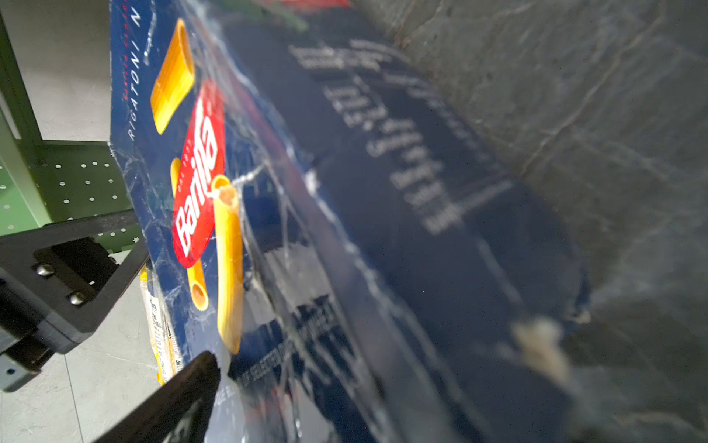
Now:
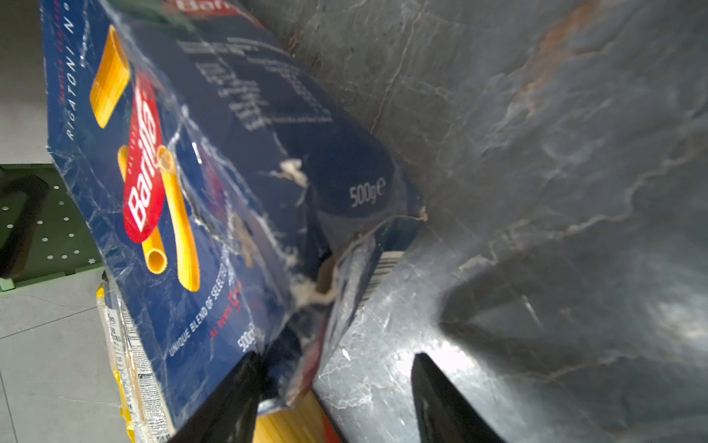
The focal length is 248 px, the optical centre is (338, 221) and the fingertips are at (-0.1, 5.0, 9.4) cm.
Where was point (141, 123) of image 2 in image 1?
[197, 140]
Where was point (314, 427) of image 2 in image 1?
out of view
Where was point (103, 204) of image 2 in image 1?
[156, 214]
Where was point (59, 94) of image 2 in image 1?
[123, 92]
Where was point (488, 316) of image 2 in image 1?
out of view
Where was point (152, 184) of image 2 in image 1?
[200, 213]
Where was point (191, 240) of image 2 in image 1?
[237, 295]
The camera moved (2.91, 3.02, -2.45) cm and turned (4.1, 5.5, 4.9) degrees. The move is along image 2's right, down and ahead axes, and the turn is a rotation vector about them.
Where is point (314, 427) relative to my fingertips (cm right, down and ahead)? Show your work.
In image 1: out of view, so can't triangulate
Depth ≈ 14.9 cm
Right of the camera ≈ -1.4 cm
Down from the camera ≈ 11.6 cm
Offset = (right, down, depth) − fingertips = (-1.4, 11.6, 14.9) − (-0.1, 5.0, 9.4) = (-1.3, 6.6, 5.5) cm
Between the fingers? no
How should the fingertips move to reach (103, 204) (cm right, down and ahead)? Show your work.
In image 1: (156, 214)
Lens distortion: small
With the camera's turn undone = (156, 214) rotated by (-4.1, -5.5, -4.9) degrees = (117, 250)
Parallax in y = 250 − 204 = 46 px
Pixels from centre = 250 − 221 = 29 px
Depth = (focal length × move down − pixels from centre × move ahead) ÷ parallax = (248 × 3.02 − 29 × (-2.45)) ÷ 46 = (748.96 − (-71.05)) ÷ 46 = 820.01 ÷ 46 = 17.8 cm
Right of the camera = (x − centre x) × depth ÷ focal length = (103 − 338) × 17.8 ÷ 248 = -16.9 cm
Down from the camera = (y − centre y) × depth ÷ focal length = (204 − 221) × 17.8 ÷ 248 = -1.2 cm
Offset = (right, down, depth) − fingertips = (-16.9, -1.2, 17.8) − (-0.1, 5.0, 9.4) = (-16.8, -6.2, 8.4) cm
Between the fingers? no
